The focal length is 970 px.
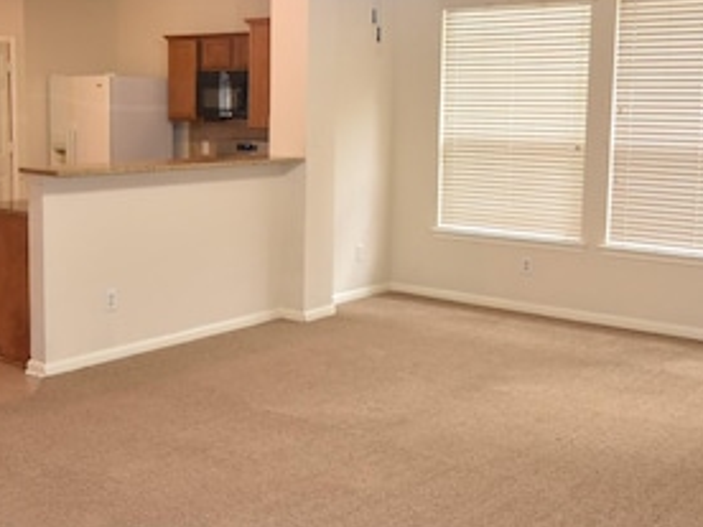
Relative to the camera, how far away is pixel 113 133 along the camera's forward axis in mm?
7632

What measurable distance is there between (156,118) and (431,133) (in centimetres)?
244

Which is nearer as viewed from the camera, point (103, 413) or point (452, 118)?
point (103, 413)

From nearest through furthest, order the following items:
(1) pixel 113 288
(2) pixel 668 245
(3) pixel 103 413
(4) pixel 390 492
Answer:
(4) pixel 390 492
(3) pixel 103 413
(1) pixel 113 288
(2) pixel 668 245

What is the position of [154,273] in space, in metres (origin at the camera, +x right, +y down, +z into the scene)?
(-1.14, 0.06, 5.53)

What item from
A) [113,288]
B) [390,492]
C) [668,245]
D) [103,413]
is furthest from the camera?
[668,245]

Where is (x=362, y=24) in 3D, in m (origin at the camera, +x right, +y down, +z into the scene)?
(0.08, -1.67, 6.71)

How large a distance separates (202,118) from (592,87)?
3134 millimetres

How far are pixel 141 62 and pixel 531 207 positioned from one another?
12.3 feet

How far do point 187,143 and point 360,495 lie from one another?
5.04 metres

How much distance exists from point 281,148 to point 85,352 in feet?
6.36

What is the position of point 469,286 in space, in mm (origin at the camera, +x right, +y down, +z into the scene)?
(835, 156, 7038)

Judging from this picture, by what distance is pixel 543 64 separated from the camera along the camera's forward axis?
652 centimetres

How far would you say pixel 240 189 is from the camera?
6.03 m

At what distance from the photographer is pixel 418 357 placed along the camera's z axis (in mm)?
5565

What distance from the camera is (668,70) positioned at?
239 inches

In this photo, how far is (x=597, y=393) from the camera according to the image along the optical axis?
4999 millimetres

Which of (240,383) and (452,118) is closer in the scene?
(240,383)

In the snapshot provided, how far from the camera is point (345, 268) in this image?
6965 millimetres

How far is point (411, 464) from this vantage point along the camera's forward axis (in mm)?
3974

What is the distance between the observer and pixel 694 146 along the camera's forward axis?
606 cm

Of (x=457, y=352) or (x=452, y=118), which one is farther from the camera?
(x=452, y=118)

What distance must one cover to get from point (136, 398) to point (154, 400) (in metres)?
0.10
